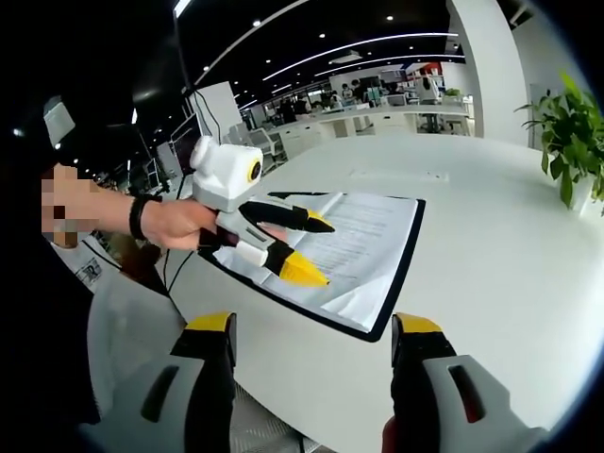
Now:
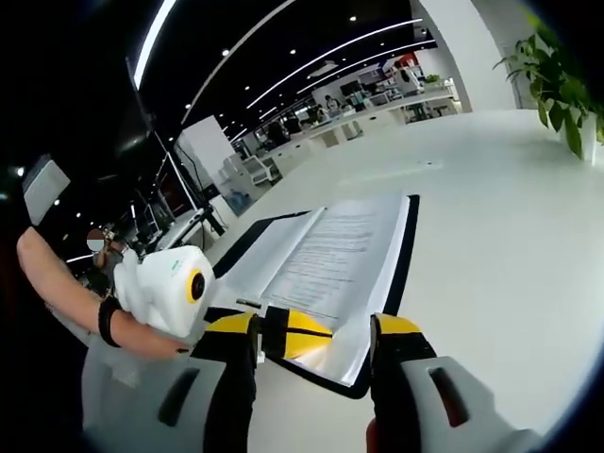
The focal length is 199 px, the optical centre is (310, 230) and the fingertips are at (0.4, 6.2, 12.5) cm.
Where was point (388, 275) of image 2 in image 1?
[398, 256]
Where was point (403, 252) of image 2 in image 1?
[409, 243]
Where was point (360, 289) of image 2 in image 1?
[376, 262]
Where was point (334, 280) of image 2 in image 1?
[354, 252]
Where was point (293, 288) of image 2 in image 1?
[318, 254]
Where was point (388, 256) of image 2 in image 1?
[398, 243]
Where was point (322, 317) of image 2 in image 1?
[343, 277]
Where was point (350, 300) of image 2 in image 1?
[368, 269]
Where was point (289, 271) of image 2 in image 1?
[313, 240]
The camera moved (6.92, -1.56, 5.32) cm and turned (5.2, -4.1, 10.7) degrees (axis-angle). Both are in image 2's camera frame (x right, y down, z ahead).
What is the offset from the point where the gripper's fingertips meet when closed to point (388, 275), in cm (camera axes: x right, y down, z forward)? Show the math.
In image 1: (398, 256)
Lens distortion: too large to triangulate
Estimated depth ≈ 21.1 cm
Right of the camera ≈ 8.9 cm
Down from the camera ≈ 5.1 cm
From the fingertips = (right, down, depth) − fingertips = (8.9, 5.1, 21.1) − (0.4, 6.2, 12.5) = (8.5, -1.1, 8.6) cm
Between the fingers? no
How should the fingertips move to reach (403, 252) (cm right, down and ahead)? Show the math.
In image 1: (409, 243)
Lens distortion: too large to triangulate
Estimated depth ≈ 23.2 cm
Right of the camera ≈ 11.8 cm
Down from the camera ≈ 2.8 cm
From the fingertips = (right, down, depth) − fingertips = (11.8, 2.8, 23.2) − (0.4, 6.2, 12.5) = (11.4, -3.4, 10.7) cm
Between the fingers? no
